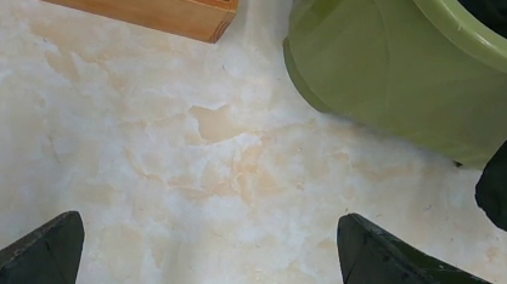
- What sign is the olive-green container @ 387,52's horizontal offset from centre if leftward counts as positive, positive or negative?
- negative
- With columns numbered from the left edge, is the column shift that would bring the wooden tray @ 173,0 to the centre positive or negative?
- positive
